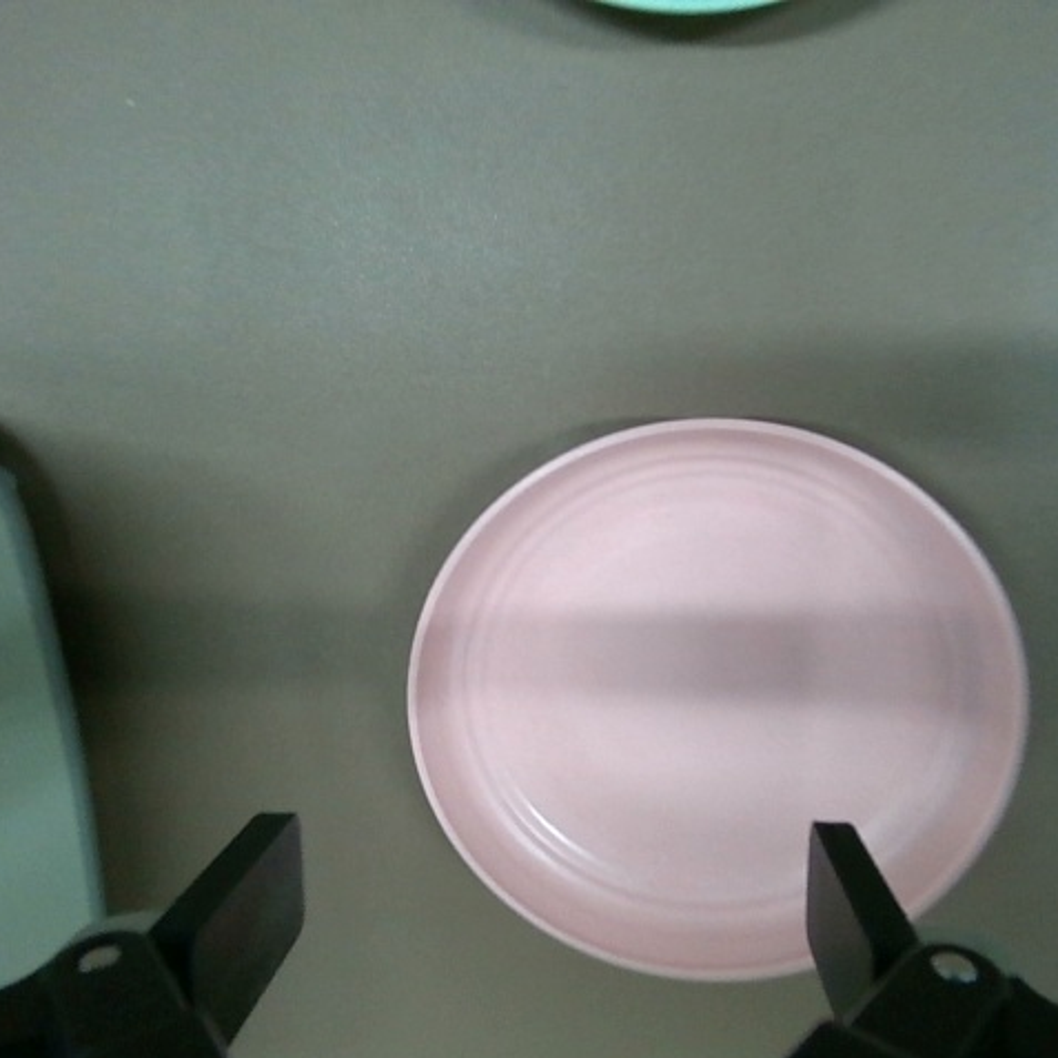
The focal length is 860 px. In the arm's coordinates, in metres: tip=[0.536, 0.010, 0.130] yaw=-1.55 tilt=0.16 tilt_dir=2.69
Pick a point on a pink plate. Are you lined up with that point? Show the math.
Pink plate: at (719, 693)
Going straight down, the gripper lands at: (607, 633)
Error right in the picture ≈ 0.039 m
Error up in the picture ≈ -0.023 m
Picture right, in the arm's axes = (cos(yaw), sin(yaw)) = (cos(-1.55), sin(-1.55)) = (0.021, -1.000)
Picture up, in the arm's axes = (-sin(yaw), cos(yaw)) = (1.000, 0.021)
Move = error right * picture right + error up * picture up = 0.039 * (0.021, -1.000) + (-0.023) * (1.000, 0.021) = (-0.022, -0.039) m
New position = tip + move = (0.536, 0.010) + (-0.022, -0.039) = (0.514, -0.029) m
Distance to move = sqrt((-0.022)^2 + (-0.039)^2) = 0.045 m
Lined up (within 0.02 m)? 0.045 >= 0.02, so no
